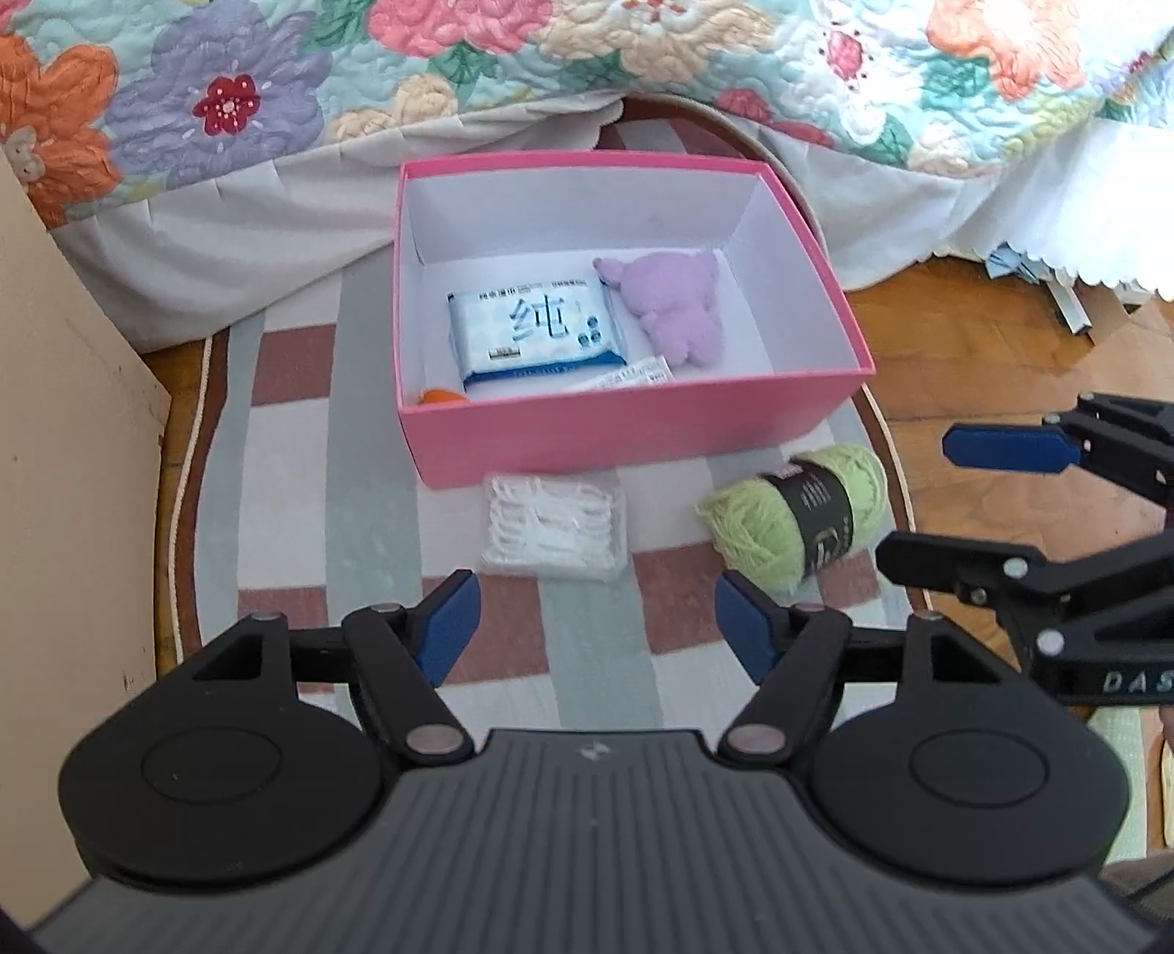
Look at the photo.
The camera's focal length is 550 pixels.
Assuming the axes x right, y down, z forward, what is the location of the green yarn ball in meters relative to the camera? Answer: 0.119, 0.036, 0.303
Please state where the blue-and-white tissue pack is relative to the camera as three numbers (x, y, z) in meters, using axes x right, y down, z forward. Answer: -0.040, -0.084, 0.384
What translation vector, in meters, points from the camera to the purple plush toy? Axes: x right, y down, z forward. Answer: 0.063, -0.104, 0.395
